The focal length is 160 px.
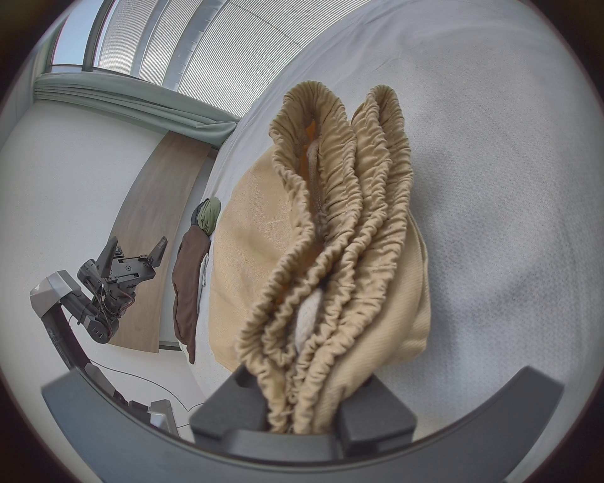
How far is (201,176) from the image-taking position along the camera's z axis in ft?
3.41

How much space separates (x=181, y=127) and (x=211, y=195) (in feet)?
2.84

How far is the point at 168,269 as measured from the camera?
75.6 centimetres

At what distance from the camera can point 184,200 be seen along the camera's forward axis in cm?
91.9

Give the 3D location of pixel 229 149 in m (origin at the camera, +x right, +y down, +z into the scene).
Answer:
(-0.342, -0.442, 0.674)

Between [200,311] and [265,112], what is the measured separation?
0.58 metres

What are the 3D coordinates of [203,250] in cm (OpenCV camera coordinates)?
(-27.2, 2.4, 41.3)

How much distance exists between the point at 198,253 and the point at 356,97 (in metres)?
0.49

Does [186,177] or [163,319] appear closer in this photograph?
[163,319]

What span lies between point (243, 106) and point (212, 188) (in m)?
0.83

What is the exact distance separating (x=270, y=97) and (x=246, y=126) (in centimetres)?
14.8

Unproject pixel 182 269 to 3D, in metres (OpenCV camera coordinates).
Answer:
(-0.372, 0.084, 0.438)

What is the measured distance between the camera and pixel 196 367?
31.6 cm

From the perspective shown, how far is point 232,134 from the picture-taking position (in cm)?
94.5

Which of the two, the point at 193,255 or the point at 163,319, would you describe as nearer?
the point at 193,255

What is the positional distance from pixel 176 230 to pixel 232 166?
67.1cm

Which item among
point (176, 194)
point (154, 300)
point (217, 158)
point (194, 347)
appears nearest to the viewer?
point (194, 347)

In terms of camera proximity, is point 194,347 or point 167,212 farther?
point 167,212

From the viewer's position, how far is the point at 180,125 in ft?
2.79

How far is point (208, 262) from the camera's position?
0.39m

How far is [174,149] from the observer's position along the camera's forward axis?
36.39 inches

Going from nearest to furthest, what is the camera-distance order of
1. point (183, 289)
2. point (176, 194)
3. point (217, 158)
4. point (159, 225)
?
point (183, 289)
point (159, 225)
point (176, 194)
point (217, 158)

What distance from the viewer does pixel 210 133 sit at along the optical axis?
3.180 ft
